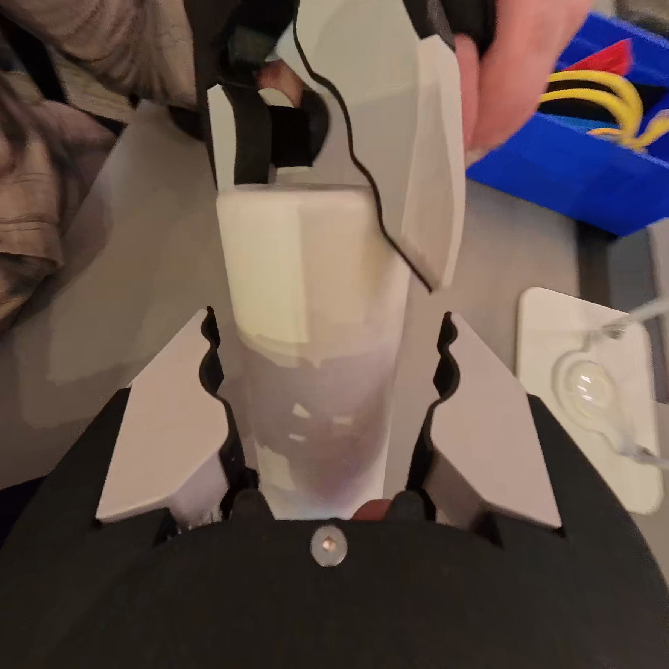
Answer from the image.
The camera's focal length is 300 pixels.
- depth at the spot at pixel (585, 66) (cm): 39.7
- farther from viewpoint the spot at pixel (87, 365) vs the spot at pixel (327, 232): spot at pixel (87, 365)
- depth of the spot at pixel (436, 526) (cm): 5.2
